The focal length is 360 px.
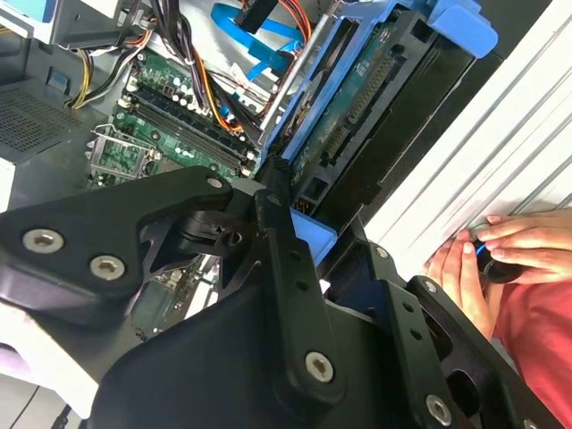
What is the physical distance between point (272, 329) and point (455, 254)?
1.452 ft

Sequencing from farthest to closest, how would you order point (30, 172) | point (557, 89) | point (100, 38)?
1. point (557, 89)
2. point (30, 172)
3. point (100, 38)

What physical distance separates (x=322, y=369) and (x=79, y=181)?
450 millimetres

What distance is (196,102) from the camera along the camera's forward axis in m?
0.364

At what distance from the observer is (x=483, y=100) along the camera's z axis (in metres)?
0.382

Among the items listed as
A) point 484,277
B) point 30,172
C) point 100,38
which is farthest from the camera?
point 484,277

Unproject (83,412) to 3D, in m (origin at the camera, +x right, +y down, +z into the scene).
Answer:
(-0.035, 0.035, 0.061)

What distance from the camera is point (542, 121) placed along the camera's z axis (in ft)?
1.276

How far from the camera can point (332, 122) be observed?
0.122 m

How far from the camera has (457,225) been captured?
46.0 cm

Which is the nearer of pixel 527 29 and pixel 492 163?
pixel 527 29

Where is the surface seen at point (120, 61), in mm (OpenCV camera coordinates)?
(-171, -158, 367)

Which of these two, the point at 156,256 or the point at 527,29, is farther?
the point at 527,29

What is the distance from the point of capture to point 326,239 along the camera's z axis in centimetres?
12.3

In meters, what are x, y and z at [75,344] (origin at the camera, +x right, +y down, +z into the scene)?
(-0.036, 0.023, 0.061)

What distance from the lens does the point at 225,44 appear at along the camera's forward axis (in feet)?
1.224

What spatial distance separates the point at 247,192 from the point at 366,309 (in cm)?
5.2

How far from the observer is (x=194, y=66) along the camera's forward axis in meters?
0.315

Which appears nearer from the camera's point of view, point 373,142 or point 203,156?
point 373,142

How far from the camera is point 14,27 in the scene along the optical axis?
22.3 cm

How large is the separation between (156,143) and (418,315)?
1.271 feet

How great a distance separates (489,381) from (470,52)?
0.088 m
